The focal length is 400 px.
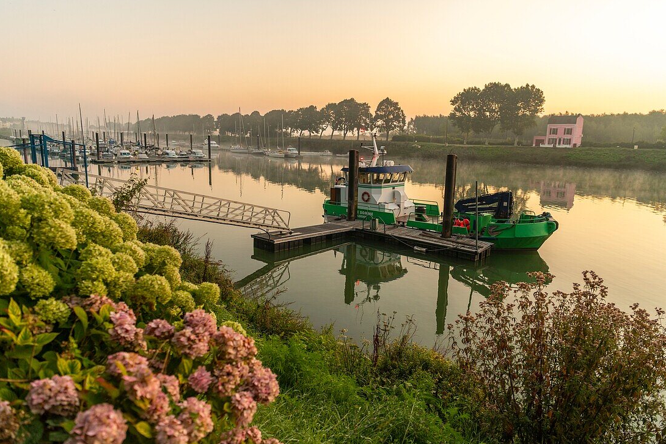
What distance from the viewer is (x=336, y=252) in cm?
1957

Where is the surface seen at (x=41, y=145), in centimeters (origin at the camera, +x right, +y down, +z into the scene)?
(-1986, -518, 2704)

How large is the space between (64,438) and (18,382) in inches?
21.2

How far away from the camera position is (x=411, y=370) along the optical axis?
7.46 meters

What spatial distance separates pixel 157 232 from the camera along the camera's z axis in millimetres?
13828

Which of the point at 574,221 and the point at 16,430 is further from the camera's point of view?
the point at 574,221

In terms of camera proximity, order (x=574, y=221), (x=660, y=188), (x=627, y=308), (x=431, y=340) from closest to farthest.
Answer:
(x=431, y=340) → (x=627, y=308) → (x=574, y=221) → (x=660, y=188)

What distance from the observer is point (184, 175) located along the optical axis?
2170 inches

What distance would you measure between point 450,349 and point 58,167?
95.0 ft

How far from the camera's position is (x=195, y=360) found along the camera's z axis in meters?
2.57

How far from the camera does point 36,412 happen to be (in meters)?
1.84

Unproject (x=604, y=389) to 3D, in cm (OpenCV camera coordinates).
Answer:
(312, 193, 453)

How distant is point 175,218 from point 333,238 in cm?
792

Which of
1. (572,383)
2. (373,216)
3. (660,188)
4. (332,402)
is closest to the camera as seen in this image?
(572,383)

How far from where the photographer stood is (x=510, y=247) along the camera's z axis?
19.3m

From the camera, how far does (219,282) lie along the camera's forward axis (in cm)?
1121

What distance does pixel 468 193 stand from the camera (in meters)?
39.8

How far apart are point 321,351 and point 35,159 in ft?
95.9

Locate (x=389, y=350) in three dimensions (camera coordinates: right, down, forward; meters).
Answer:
(1.12, 2.56, 7.88)

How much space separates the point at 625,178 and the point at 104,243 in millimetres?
65957

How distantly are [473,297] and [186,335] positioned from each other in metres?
13.7

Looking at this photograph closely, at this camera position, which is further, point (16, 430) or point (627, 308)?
point (627, 308)

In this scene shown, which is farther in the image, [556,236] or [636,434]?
[556,236]
